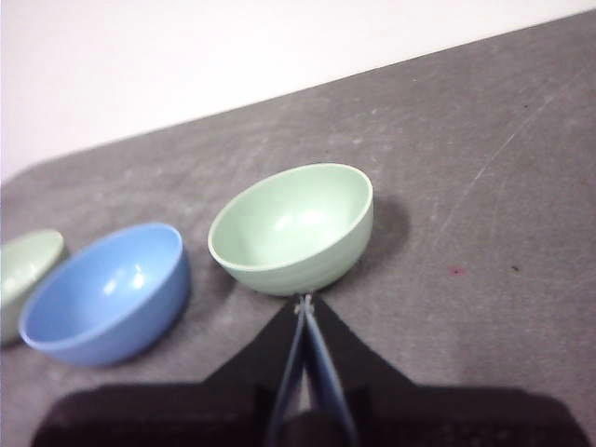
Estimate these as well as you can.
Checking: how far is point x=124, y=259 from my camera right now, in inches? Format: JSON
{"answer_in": 15.8}
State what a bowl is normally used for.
Holding or serving food
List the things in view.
Two pale green bowls, a blue bowl, a dark gray surface, and the gripper
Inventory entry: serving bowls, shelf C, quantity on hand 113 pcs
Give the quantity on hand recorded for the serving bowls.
113 pcs
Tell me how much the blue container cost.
The photo doesn't show its price, so I can't tell.
